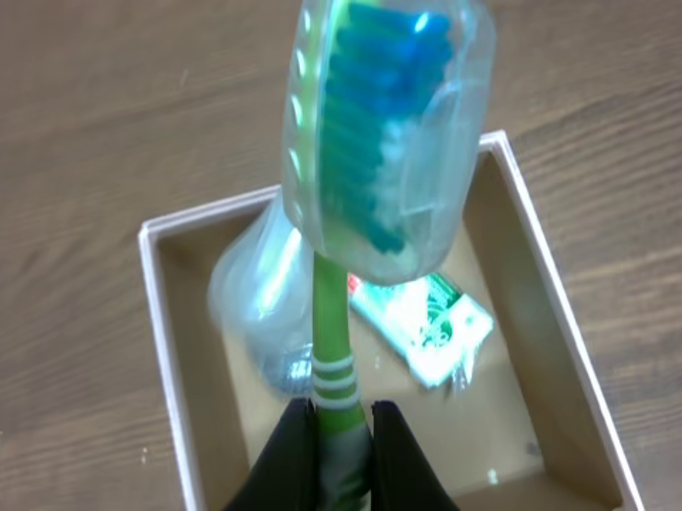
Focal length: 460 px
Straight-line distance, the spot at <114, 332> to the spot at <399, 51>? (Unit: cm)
Estimated: 31.4 cm.
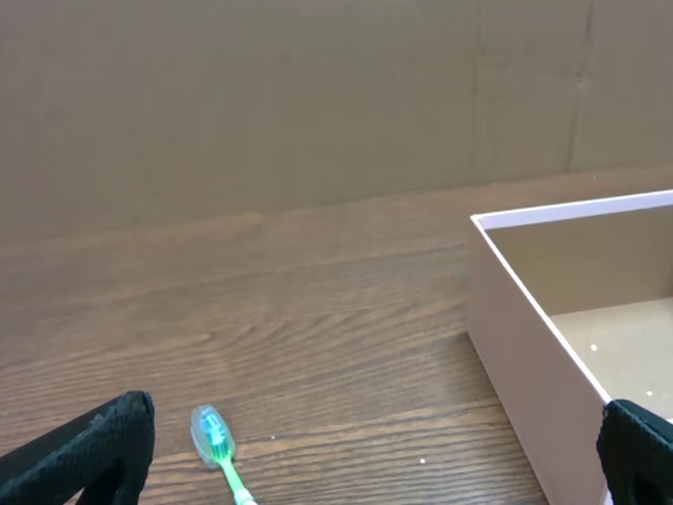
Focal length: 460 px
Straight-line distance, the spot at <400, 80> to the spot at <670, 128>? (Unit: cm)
Estimated: 40.0 cm.
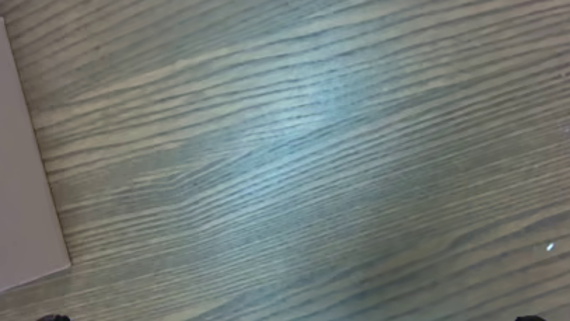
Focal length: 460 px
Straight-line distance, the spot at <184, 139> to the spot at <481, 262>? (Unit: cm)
Estimated: 21.1 cm.
